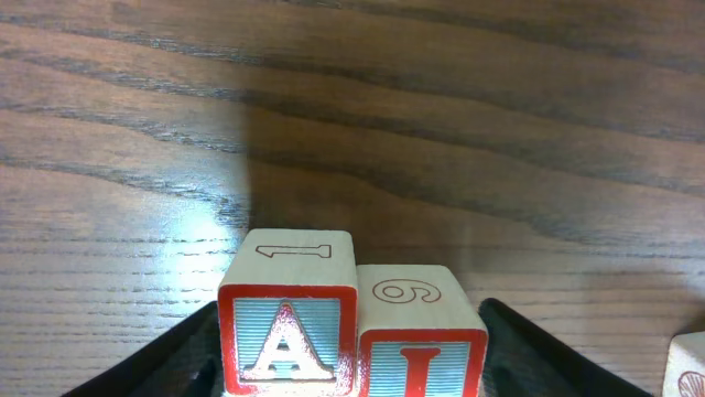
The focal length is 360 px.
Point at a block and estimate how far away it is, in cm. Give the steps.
Pixel: (422, 331)
Edge pixels: (359, 330), (486, 330)
Apparent size = 486 − 359 = 127 px
Real size ≈ 2.8 cm
Depth = focal length × real size ÷ apparent size = 360 × 2.8 ÷ 127 = 7.9 cm
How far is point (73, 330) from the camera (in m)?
0.109
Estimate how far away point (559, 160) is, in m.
0.100
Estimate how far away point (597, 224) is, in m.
0.107
